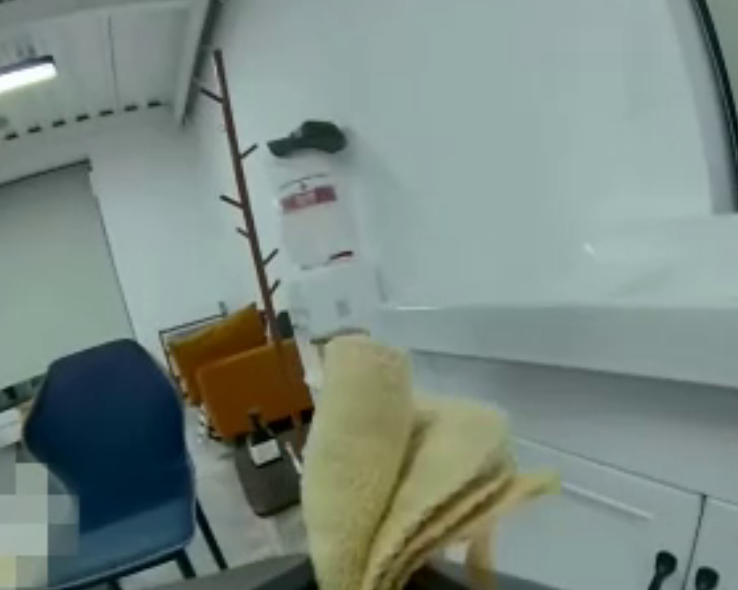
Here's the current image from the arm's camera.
Could you figure out which of pixel (x=130, y=522) and pixel (x=101, y=247) is farther away? pixel (x=101, y=247)
Which is farther away in this picture, pixel (x=109, y=212) or pixel (x=123, y=27)? pixel (x=109, y=212)
Give the depth of pixel (x=59, y=572) relative to the camera. No need to be exact. Spell it out. sixty centimetres
